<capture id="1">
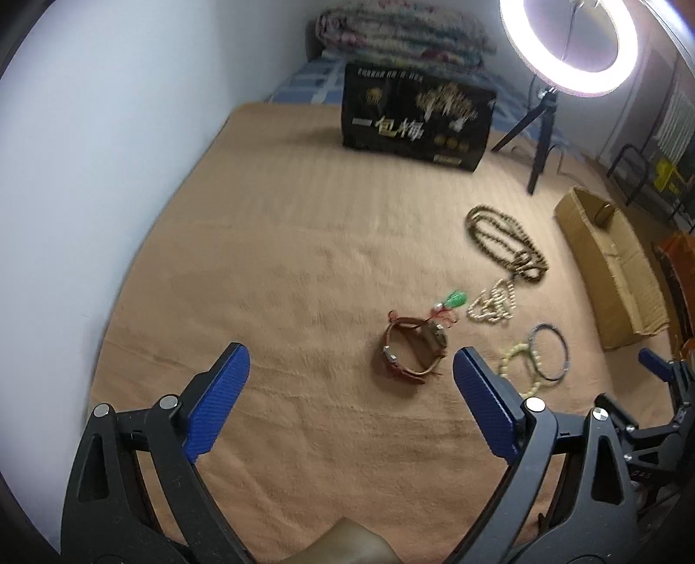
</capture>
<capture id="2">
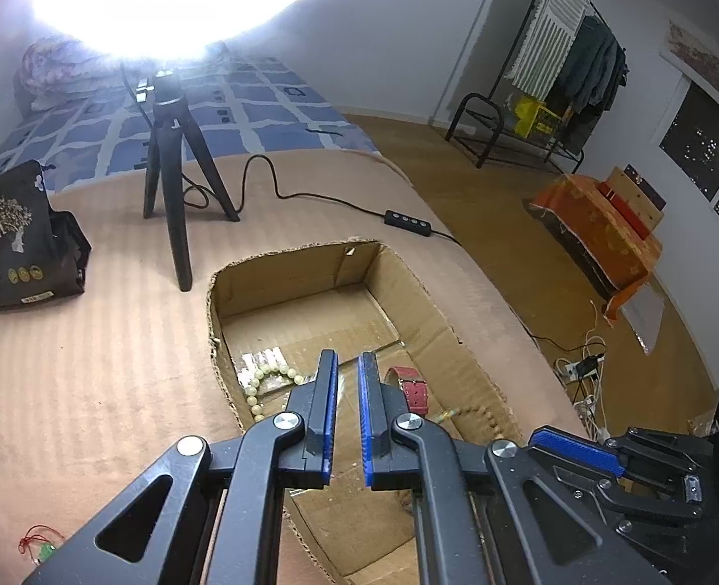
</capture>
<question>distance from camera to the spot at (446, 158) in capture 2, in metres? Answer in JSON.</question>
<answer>{"result_m": 1.528}</answer>
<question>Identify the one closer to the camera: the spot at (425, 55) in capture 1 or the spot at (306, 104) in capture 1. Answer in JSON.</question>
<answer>{"result": "spot at (306, 104) in capture 1"}</answer>
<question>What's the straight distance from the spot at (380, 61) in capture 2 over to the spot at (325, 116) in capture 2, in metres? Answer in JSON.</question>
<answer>{"result_m": 1.097}</answer>
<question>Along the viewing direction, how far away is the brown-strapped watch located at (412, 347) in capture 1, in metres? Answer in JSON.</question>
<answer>{"result_m": 0.240}</answer>
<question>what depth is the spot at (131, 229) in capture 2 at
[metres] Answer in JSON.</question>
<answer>{"result_m": 0.291}</answer>
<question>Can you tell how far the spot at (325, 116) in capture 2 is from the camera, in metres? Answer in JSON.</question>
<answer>{"result_m": 0.663}</answer>
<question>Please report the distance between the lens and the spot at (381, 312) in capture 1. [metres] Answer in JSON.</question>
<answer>{"result_m": 0.257}</answer>
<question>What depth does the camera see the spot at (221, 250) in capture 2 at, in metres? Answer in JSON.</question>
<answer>{"result_m": 0.313}</answer>
